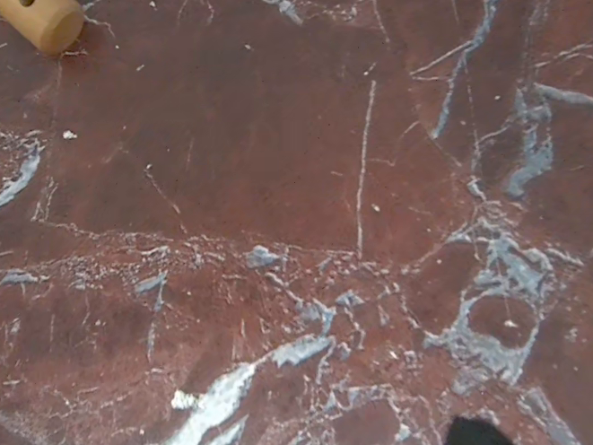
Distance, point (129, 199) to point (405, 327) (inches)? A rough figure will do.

4 in

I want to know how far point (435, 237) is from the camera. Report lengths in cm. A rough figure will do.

Roughly 23 cm from the viewpoint.

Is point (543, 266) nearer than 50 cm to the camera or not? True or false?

true

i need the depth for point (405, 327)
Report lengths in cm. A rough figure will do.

Point (405, 327) sits about 23 cm away.

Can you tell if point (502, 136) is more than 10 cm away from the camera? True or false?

true

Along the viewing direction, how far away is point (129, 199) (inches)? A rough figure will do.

Maybe 9 in.

